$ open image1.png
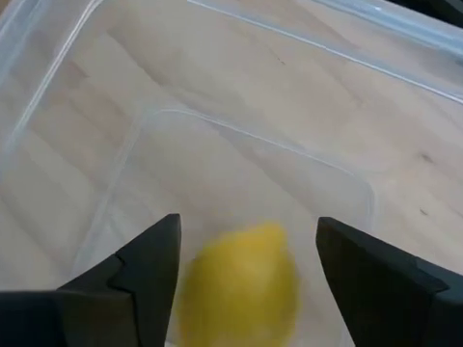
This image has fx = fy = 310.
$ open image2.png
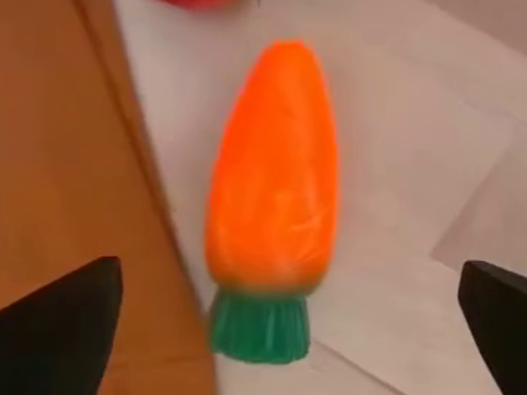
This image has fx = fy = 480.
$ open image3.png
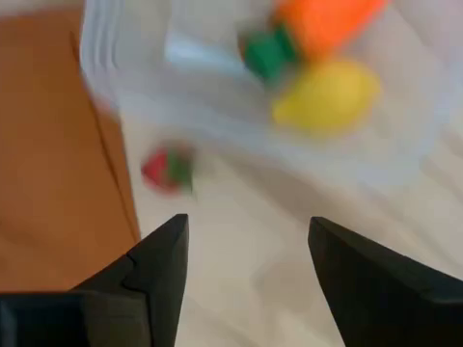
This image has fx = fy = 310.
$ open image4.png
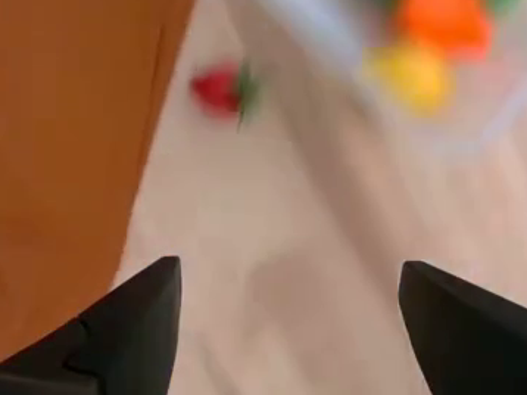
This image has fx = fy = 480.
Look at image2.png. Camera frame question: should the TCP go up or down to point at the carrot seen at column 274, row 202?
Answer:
Up.
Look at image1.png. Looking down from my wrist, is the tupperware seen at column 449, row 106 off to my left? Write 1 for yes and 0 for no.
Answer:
0
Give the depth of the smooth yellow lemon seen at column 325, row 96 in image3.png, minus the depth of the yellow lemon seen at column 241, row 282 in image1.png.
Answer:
1.5 inches.
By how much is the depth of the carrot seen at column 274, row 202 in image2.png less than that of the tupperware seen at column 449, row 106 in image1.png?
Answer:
1.9 inches.
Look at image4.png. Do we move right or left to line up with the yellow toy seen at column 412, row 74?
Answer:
Right.
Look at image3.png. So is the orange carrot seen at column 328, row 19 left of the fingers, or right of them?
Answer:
Right.
